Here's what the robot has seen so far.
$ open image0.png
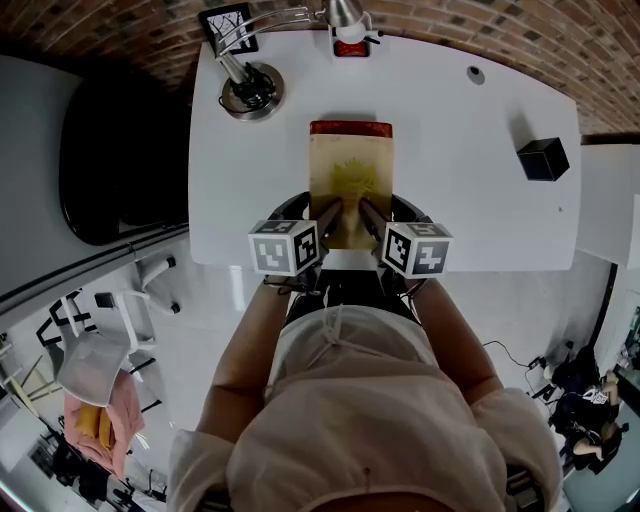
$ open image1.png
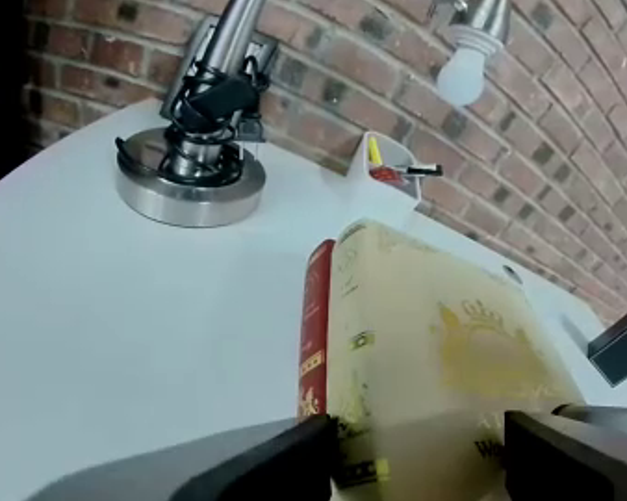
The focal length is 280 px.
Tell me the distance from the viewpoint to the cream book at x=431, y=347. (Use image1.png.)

roughly 9 cm

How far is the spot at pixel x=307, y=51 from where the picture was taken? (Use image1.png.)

roughly 37 cm

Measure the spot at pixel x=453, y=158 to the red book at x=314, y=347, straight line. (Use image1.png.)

roughly 42 cm

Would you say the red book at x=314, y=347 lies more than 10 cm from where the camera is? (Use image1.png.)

yep

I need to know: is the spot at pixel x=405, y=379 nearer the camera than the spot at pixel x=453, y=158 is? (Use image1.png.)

yep

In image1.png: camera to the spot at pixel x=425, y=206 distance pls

roughly 50 cm

